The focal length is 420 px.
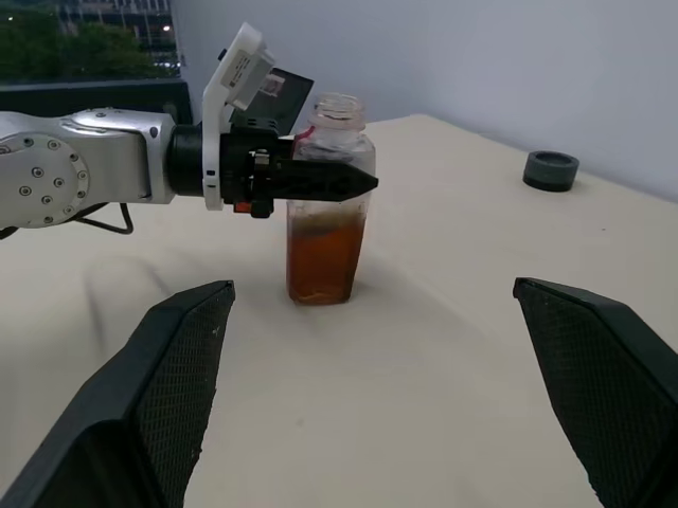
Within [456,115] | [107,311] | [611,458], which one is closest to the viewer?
[611,458]

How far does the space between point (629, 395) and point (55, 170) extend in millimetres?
288

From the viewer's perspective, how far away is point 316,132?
0.956 ft

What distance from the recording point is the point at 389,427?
0.258 metres

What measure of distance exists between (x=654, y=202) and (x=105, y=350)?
66.4 centimetres

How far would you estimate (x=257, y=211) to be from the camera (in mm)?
297

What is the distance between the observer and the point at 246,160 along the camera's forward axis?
11.00 inches

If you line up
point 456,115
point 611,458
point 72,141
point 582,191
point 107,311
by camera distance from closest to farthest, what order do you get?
point 611,458 → point 72,141 → point 107,311 → point 582,191 → point 456,115

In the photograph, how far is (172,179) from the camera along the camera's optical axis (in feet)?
0.944

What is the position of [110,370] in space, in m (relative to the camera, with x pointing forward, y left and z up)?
(0.063, 0.034, -0.018)

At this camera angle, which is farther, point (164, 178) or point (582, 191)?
point (582, 191)

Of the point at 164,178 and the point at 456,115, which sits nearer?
the point at 164,178

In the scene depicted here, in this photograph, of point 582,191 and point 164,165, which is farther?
point 582,191

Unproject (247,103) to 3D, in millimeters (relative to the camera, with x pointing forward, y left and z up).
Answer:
(270, 57, 99)

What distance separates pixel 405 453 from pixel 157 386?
0.708 ft

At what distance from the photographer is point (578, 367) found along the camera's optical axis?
3.04 inches

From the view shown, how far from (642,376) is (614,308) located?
17 millimetres

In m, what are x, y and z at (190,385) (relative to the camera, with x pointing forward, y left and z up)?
(0.074, 0.026, -0.023)

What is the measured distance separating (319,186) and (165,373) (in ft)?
0.772

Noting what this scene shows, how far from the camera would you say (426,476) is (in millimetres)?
231

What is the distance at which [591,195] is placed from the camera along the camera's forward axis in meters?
0.571

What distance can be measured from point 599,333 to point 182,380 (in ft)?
0.238

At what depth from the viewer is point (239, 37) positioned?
0.781 ft
